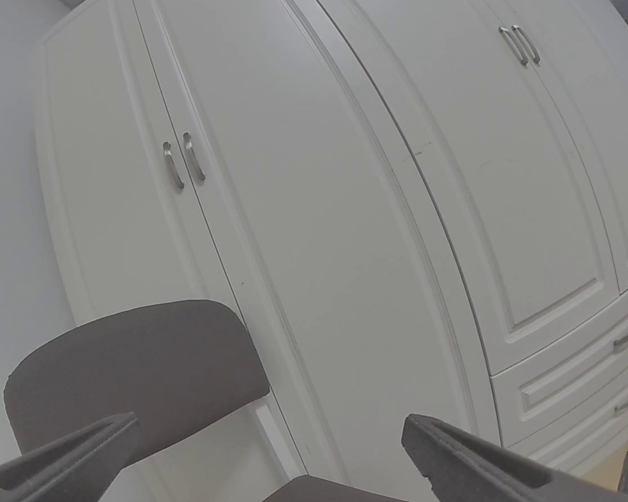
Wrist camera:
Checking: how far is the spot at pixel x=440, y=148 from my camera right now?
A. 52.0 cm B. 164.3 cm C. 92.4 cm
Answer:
A. 52.0 cm
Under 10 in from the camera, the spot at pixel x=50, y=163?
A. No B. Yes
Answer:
A. No
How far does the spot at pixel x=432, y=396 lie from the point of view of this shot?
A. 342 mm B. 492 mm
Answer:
B. 492 mm
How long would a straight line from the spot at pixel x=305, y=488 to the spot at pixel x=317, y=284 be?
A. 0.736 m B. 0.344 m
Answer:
B. 0.344 m
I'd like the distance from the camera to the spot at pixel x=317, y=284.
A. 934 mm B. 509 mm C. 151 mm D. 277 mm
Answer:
B. 509 mm
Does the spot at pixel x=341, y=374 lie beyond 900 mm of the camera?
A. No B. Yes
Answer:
A. No
